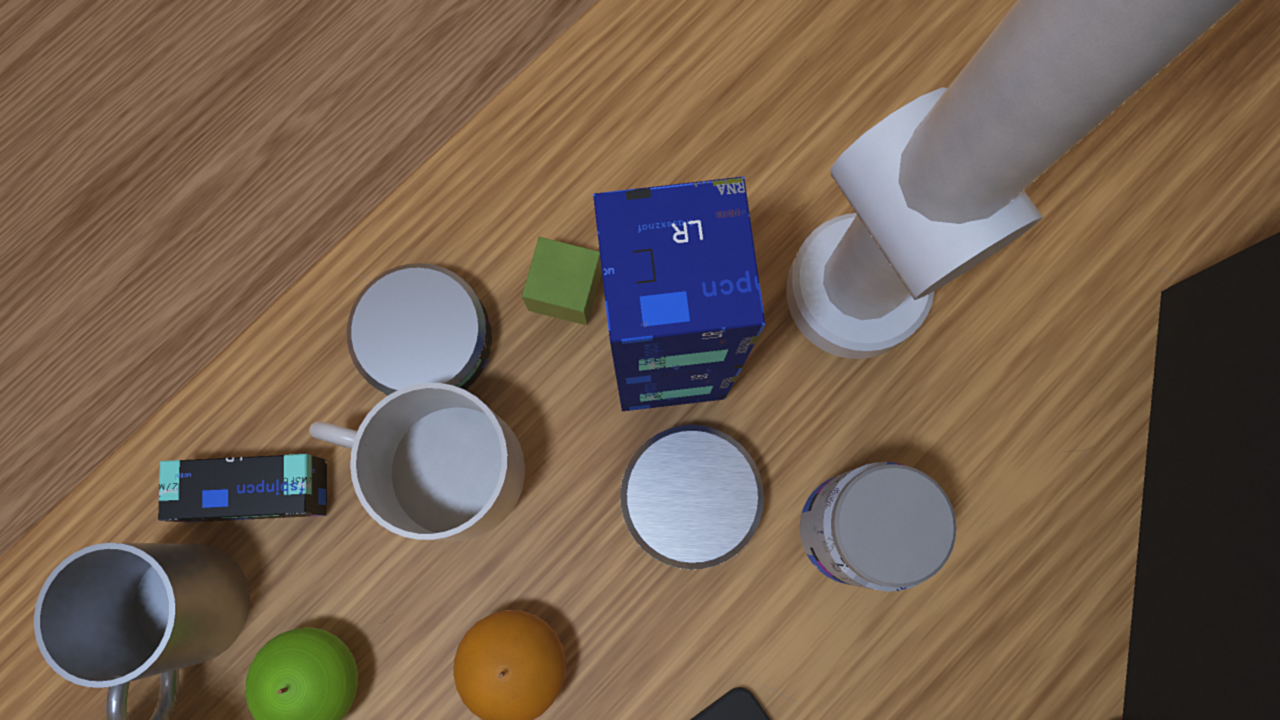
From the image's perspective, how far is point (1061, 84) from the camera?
1.116 feet

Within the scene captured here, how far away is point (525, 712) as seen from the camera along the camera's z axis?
57.7 centimetres

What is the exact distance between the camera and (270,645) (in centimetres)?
58.9

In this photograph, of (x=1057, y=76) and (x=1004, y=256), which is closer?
(x=1057, y=76)

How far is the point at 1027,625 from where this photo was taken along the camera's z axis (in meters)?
0.63

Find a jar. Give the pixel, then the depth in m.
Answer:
(879, 527), 0.532 m

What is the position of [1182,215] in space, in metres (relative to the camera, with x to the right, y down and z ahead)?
(0.353, -0.094, 0.677)

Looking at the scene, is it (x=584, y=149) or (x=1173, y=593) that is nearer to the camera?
(x=1173, y=593)

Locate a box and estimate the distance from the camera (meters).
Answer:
(678, 289), 0.438 meters

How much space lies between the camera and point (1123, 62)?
0.32m

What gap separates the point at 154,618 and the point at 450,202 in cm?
31.5

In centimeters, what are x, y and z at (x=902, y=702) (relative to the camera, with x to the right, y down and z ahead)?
(15.8, 20.6, 62.4)

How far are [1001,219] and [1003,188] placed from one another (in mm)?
38

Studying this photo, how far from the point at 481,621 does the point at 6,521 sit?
110.0 cm

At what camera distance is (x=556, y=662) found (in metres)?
0.59

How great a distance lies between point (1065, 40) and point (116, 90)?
150.1cm

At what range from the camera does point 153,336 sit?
4.709 feet

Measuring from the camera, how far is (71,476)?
140.2 cm

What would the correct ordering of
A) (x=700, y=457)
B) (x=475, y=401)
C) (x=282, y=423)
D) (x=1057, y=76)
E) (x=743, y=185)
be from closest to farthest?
(x=1057, y=76) < (x=743, y=185) < (x=475, y=401) < (x=700, y=457) < (x=282, y=423)
